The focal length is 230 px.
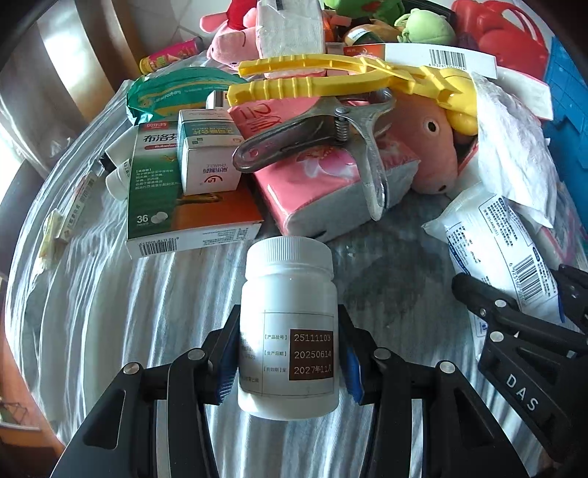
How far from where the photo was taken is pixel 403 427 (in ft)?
0.13

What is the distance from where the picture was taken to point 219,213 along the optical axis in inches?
5.10

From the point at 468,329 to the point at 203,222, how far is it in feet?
0.60

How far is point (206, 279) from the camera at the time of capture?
0.460 ft

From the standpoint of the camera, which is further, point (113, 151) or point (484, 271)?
point (113, 151)

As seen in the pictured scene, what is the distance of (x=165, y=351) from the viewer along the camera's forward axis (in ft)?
0.39

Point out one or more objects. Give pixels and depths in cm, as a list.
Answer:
- white pill bottle (289, 305): 8.4 cm
- green-orange medicine box (176, 205): 12.1 cm
- metal clamp (315, 135): 10.1 cm
- pink plush (430, 146): 13.1 cm
- small white box (208, 154): 11.4 cm
- pink tissue pack (323, 183): 10.6 cm

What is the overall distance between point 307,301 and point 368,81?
120 mm

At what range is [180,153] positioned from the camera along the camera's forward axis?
0.12 m

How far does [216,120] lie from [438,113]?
0.16 metres

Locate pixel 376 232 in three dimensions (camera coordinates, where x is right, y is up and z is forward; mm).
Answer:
(57, 5, 149)

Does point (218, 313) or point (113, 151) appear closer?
point (218, 313)

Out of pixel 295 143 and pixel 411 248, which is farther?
pixel 411 248

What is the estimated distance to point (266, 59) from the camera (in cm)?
12.0

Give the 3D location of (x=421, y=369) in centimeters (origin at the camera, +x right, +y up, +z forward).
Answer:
(4.9, -4.9, 6.6)

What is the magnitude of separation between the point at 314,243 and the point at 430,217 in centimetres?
11.2

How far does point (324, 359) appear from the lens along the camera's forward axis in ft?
0.26

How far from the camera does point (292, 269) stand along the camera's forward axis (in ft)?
0.30
